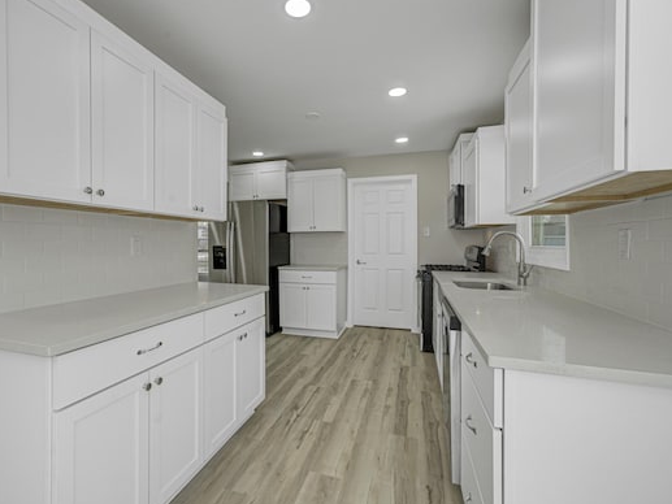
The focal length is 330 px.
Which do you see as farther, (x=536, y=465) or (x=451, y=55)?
(x=451, y=55)

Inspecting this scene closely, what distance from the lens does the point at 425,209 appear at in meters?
4.61

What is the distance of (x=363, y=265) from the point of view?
4.82m

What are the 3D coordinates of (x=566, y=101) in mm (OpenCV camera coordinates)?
(725, -481, 1125)

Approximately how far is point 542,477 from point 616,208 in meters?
1.21

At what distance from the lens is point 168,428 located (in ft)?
4.67

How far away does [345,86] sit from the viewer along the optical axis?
2.62 meters

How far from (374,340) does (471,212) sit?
193 cm

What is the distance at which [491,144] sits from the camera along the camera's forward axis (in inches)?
117

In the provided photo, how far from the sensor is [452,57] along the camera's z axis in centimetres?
230

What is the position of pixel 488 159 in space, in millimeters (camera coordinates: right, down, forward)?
(1299, -813, 3008)

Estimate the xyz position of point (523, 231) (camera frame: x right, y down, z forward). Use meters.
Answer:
(1.43, -0.16, 2.72)

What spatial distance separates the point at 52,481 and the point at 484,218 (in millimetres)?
3152

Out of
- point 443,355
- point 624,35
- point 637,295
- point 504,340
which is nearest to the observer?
point 624,35

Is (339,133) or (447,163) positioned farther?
(447,163)

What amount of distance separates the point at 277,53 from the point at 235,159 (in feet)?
8.84

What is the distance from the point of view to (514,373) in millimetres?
942

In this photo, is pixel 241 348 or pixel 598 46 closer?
pixel 598 46

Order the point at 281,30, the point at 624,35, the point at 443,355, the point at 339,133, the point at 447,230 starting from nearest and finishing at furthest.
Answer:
the point at 624,35 → the point at 281,30 → the point at 443,355 → the point at 339,133 → the point at 447,230

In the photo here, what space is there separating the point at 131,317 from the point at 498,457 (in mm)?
1363

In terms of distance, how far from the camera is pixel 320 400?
258 centimetres

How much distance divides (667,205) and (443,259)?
3.35 m

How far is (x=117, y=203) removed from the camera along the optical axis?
1510 millimetres
